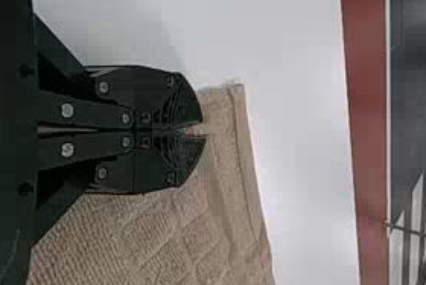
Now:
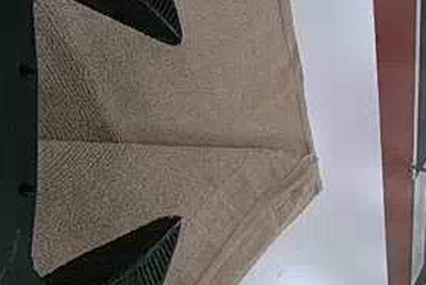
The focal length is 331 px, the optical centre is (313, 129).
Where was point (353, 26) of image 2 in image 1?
[329, 163]
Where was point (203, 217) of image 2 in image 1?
out of view
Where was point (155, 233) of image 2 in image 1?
out of view
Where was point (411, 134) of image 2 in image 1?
[384, 191]
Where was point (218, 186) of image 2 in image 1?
out of view
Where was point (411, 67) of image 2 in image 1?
[383, 125]
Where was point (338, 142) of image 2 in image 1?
out of view
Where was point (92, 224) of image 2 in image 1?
out of view
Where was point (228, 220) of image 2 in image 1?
out of view
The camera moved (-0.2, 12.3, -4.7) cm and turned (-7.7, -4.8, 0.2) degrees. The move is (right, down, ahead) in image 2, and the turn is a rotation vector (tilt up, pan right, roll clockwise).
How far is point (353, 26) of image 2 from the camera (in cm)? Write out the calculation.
Match in image 1: (329, 163)
Lens distortion: small
Without the rotation = (329, 163) rotated by (7.7, 4.8, -0.2) degrees = (357, 118)
Disparity in y = 118 - 26 = 92 px
Pixels from centre = 118 - 129 = -11 px
Depth = (focal length · move down - pixels from centre · move ahead) / disparity = (331 · 12.3 - (-11) · (-4.7)) / 92 = (4071.3 - 51.7) / 92 = 4019.6 / 92 = 43.7 cm
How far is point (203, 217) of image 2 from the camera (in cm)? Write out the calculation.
Match in image 1: out of view, so can't triangulate
Depth ≈ 28.7 cm
